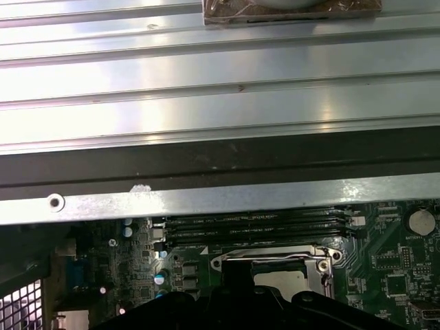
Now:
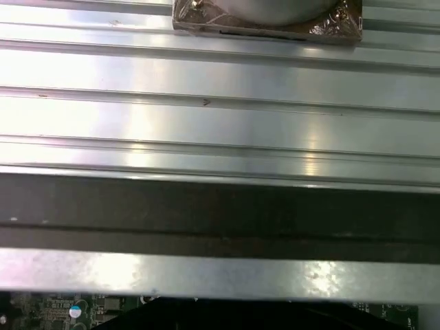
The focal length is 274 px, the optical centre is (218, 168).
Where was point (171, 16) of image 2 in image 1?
[202, 12]
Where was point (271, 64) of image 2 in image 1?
[297, 45]
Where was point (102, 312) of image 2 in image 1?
[179, 279]
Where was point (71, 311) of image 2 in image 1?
[155, 279]
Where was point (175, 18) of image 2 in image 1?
[206, 14]
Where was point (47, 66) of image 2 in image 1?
[96, 74]
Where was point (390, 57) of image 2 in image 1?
[410, 22]
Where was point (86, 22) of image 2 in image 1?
[125, 29]
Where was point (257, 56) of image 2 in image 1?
[283, 40]
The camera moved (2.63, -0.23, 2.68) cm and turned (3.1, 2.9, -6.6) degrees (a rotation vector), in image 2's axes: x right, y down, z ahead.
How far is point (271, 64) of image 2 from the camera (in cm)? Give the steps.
Match in image 1: (297, 45)
Lens distortion: small
Without the rotation = (297, 45) rotated by (-3.1, -2.9, 6.6) degrees = (293, 73)
Parallax in x = 293 - 271 = 22 px
Pixels from centre = 293 - 218 = 75 px
Depth = (focal length · move right - pixels from centre · move ahead) / parallax = (274 · 2.63 - 75 · 2.68) / 22 = (720.62 - 201) / 22 = 519.62 / 22 = 23.6 cm
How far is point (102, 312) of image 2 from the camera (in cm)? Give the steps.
Match in image 1: (179, 279)
Lens distortion: small
Without the rotation = (179, 279) rotated by (-3.1, -2.9, 6.6) degrees = (150, 292)
Parallax in x = 150 - 102 = 48 px
Pixels from centre = 150 - 218 = -68 px
Depth = (focal length · move right - pixels from centre · move ahead) / parallax = (274 · 2.63 - (-68) · 2.68) / 48 = (720.62 - (-182.24)) / 48 = 902.86 / 48 = 18.8 cm
